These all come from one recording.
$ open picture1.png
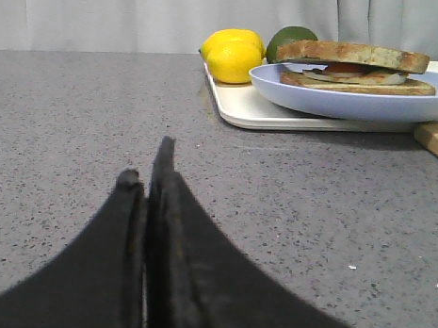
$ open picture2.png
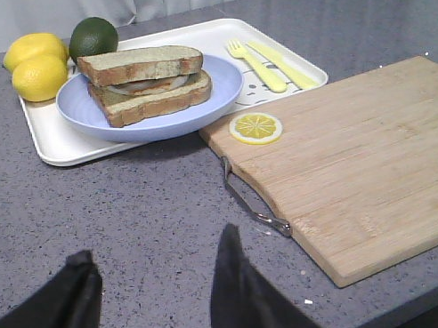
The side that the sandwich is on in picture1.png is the right.
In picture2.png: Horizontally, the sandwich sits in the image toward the left.
